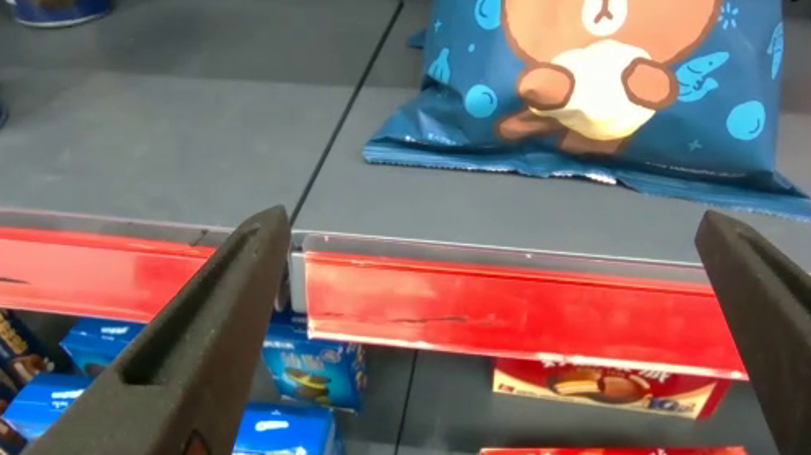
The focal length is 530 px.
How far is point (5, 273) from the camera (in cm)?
25.4
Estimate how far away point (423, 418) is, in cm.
62.0
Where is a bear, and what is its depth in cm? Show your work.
Location: (608, 8)
Edges: (510, 46), (691, 53)
Size in the image = √((691 − 510)² + (53 − 46)²) = 181 px
Physical size ≈ 7.8 cm
Depth = focal length × physical size / size in the image = 530 × 7.8 / 181 = 22.8 cm
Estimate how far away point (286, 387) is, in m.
0.59
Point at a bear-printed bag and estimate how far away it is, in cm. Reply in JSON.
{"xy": [603, 65], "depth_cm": 23.5}
